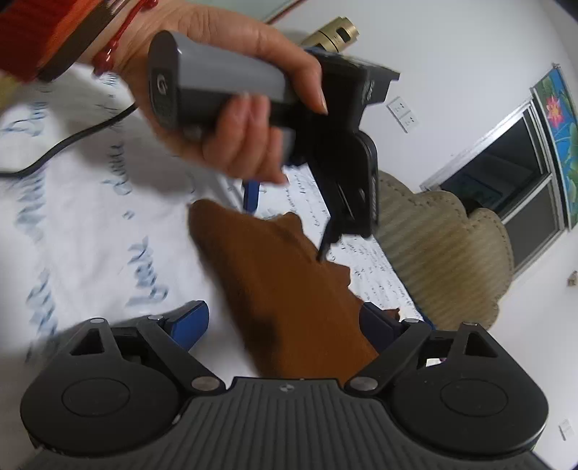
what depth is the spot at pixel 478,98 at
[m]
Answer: Approx. 1.008 meters.
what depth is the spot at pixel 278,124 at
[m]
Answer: Approx. 0.154 meters.
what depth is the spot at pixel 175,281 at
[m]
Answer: Approx. 0.143 meters.
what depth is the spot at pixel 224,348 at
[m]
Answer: Approx. 0.142 meters.
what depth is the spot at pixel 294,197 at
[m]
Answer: Approx. 0.417 meters.
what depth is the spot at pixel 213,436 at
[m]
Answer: Approx. 0.040 meters.
